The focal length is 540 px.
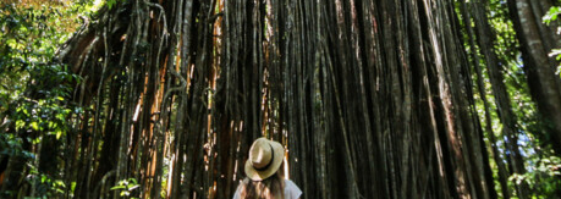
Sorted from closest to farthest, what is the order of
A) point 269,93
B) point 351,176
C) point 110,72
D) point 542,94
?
point 351,176, point 269,93, point 110,72, point 542,94

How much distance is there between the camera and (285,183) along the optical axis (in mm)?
2033

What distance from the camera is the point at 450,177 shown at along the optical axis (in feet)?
11.5

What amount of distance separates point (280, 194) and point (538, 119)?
198 inches

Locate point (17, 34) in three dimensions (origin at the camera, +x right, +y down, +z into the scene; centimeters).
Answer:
(-233, -57, 462)

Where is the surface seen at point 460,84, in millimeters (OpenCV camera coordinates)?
(1224, -100, 3785)

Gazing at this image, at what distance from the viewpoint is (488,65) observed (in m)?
4.35

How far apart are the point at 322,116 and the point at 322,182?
0.51m

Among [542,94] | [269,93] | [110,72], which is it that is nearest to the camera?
[269,93]

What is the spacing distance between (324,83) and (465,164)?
3.46 ft

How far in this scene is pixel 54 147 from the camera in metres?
4.71

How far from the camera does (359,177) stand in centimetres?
349

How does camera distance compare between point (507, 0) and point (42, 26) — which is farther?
point (507, 0)

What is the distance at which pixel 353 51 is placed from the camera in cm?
397

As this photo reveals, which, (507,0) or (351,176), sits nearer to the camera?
(351,176)

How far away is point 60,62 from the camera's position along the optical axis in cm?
506

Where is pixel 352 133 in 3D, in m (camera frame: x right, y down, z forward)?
(0.47, 0.23, 3.64)

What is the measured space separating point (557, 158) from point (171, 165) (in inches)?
150

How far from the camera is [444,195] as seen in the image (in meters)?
3.35

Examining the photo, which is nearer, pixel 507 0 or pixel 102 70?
pixel 102 70

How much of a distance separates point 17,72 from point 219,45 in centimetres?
172

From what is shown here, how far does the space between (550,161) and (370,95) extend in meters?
2.65

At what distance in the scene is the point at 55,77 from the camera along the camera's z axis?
14.3ft
